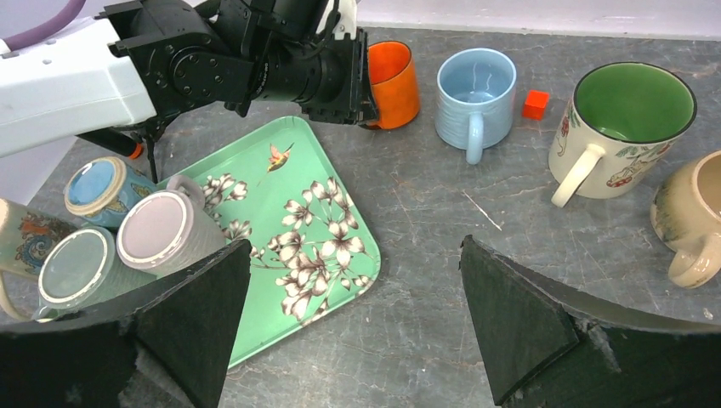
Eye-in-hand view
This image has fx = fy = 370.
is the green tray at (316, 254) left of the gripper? Yes
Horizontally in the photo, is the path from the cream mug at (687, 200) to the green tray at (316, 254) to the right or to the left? Left
